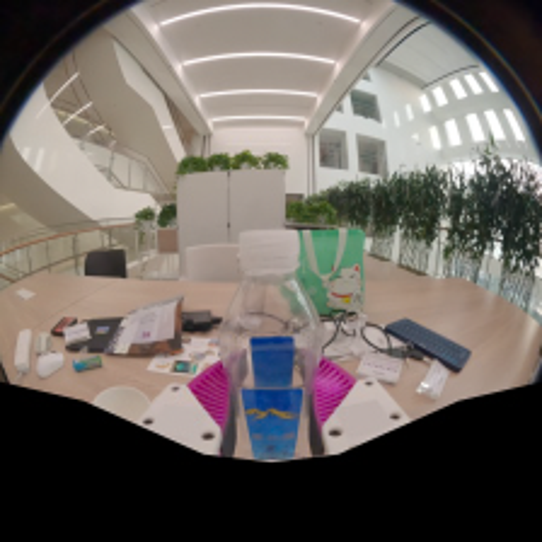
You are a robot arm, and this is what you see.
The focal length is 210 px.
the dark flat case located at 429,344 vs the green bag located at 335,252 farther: green bag
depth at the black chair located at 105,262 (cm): 128.8
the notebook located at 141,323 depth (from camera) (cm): 50.4
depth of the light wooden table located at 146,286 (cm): 87.3
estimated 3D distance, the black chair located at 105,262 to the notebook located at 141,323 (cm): 125.9
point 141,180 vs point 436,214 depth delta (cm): 227.3
